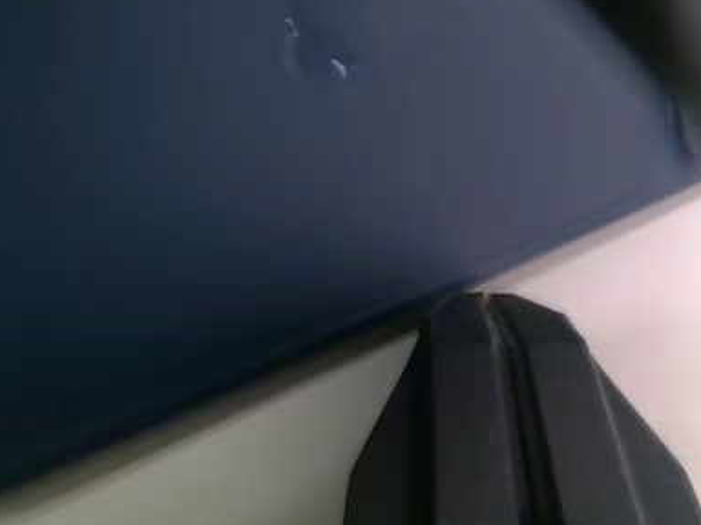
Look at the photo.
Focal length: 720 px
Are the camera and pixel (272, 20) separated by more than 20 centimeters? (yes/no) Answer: no
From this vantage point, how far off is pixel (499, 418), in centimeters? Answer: 6.4 centimeters
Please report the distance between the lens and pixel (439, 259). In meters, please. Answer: 0.091 meters
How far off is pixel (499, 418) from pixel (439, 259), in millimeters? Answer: 30 millimeters
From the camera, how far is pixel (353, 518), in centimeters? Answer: 6.2 centimeters
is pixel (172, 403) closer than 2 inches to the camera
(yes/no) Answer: no
